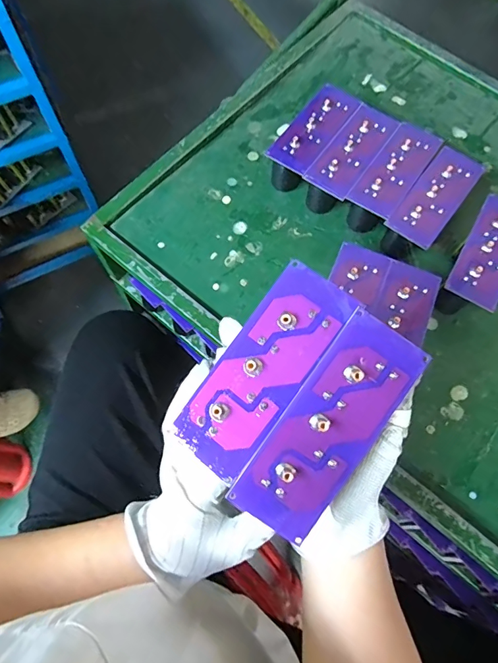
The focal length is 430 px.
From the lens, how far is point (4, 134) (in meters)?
0.845

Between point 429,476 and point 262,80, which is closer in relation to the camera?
point 429,476

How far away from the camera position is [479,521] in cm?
41.7

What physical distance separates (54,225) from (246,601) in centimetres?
97.9

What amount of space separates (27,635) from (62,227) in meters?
1.043

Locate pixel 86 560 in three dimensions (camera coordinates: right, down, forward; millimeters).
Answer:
(-118, 166, 314)

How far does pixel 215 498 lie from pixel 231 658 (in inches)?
4.87

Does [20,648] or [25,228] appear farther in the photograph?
[25,228]

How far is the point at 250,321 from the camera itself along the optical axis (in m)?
0.274

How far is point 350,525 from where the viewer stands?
0.297m

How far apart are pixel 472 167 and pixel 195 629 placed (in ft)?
1.765

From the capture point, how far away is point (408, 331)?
1.399ft

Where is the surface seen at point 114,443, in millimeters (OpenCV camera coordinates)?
(-162, 136, 523)

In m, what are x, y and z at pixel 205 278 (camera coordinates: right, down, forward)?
(-0.051, -0.062, 0.503)

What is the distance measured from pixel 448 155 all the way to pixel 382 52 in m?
0.249

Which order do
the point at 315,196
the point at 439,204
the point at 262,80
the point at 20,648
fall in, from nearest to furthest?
the point at 20,648 < the point at 439,204 < the point at 315,196 < the point at 262,80

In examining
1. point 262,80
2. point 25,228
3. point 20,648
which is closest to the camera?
point 20,648

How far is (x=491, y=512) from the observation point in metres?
0.419

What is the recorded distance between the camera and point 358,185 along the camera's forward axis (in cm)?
49.1

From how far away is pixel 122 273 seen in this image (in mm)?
619

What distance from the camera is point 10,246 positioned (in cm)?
106.2

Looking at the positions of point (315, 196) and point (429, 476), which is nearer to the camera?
point (429, 476)

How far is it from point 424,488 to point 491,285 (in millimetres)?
219
